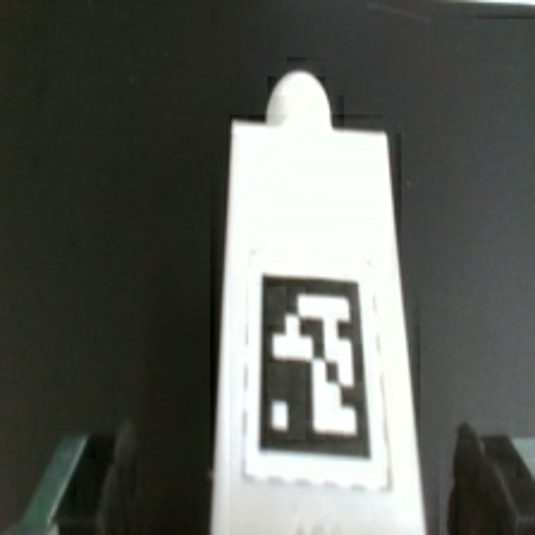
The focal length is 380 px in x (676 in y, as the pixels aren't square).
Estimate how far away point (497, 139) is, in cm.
13.2
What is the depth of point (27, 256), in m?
0.11
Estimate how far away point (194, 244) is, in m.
0.12
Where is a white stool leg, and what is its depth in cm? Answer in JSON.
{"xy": [306, 263], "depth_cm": 7.6}
